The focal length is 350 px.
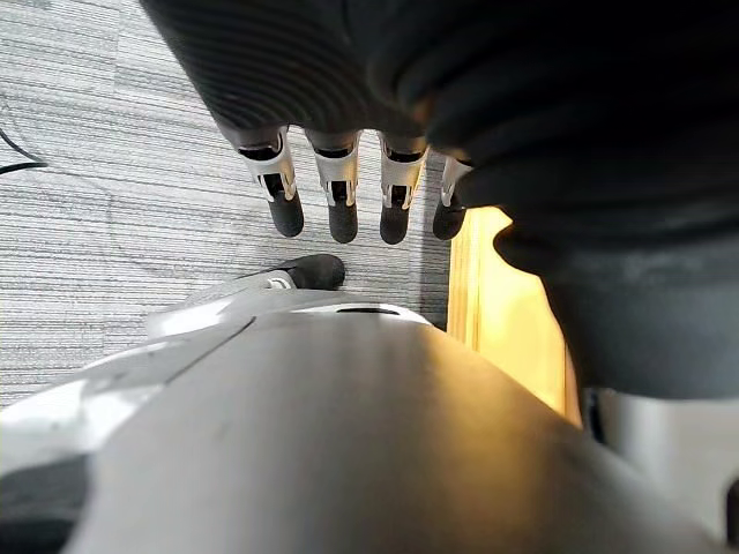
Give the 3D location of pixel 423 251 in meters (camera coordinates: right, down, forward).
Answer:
(0.082, -0.069, 0.644)

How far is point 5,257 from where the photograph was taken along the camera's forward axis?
17.85 inches

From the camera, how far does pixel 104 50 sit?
1.603 ft

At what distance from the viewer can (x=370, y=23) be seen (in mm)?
52

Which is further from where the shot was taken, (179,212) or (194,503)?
(179,212)

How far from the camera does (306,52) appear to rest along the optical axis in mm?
65

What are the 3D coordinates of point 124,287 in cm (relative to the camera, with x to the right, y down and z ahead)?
(-36.2, 0.0, 49.8)

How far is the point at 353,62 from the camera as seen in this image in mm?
67

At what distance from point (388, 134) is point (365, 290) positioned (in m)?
0.501

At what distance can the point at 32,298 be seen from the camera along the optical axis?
464 millimetres

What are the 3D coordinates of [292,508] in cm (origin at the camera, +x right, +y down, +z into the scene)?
(-1.1, 2.7, 4.3)

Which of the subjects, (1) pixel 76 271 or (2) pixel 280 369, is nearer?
(2) pixel 280 369

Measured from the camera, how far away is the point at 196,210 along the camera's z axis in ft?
1.730

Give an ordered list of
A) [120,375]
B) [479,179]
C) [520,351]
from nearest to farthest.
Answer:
[479,179], [120,375], [520,351]

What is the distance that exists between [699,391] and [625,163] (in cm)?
3.6

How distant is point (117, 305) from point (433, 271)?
1.641ft

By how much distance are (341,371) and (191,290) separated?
528mm

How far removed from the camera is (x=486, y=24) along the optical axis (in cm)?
4.4

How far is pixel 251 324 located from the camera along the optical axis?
0.119 m

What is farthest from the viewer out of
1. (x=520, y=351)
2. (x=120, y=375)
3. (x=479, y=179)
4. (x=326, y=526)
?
(x=520, y=351)

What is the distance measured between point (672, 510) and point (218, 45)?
10.9 cm

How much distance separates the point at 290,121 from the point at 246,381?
0.215 feet

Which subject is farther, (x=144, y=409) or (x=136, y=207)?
(x=136, y=207)
